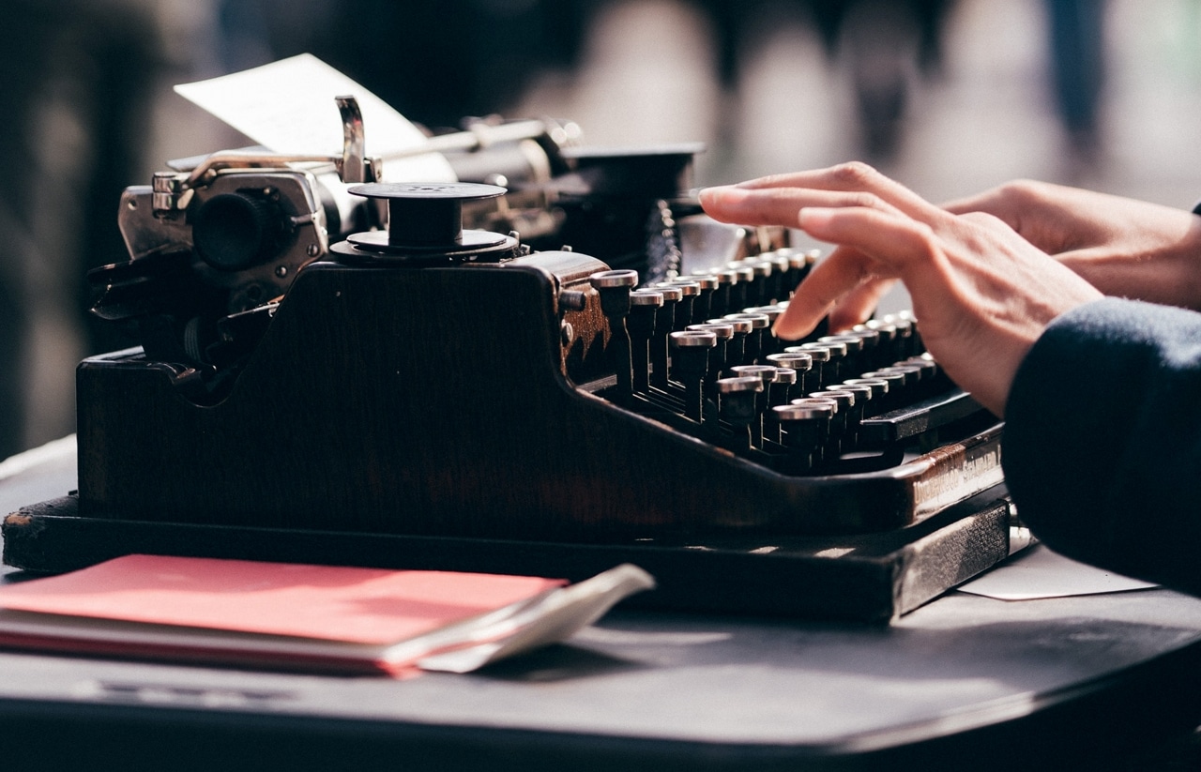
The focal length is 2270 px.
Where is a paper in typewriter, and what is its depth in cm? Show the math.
Position in the image: (315, 116)
Opposite edges: (178, 85), (449, 164)
Span in the image = sqrt((449 - 178)^2 + (164 - 85)^2) = 282 px
Physical span: about 10.4 cm
Depth = focal length * physical span / span in the image = 2270 * 10.4 / 282 = 83.7 cm
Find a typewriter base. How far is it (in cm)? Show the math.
Position in the image: (673, 566)
Opposite edges: (3, 530), (990, 566)
Span in the image = sqrt((990 - 3)^2 + (566 - 530)^2) = 988 px
Physical span: about 28.7 cm
Depth = focal length * physical span / span in the image = 2270 * 28.7 / 988 = 65.9 cm
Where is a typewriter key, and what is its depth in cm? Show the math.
Position in the image: (616, 320)
Opposite edges: (612, 270), (626, 397)
Span in the image = sqrt((626 - 612)^2 + (397 - 270)^2) = 128 px
Physical span: about 3.8 cm
Depth = focal length * physical span / span in the image = 2270 * 3.8 / 128 = 67.4 cm
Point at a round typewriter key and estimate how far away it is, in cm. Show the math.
Position in the image: (643, 334)
Opposite edges: (639, 393), (646, 290)
Span in the image = sqrt((646 - 639)^2 + (393 - 290)^2) = 103 px
Physical span: about 3.1 cm
Depth = focal length * physical span / span in the image = 2270 * 3.1 / 103 = 68.3 cm
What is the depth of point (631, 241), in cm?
90.1
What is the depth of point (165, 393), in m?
0.690
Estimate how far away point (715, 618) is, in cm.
64.0
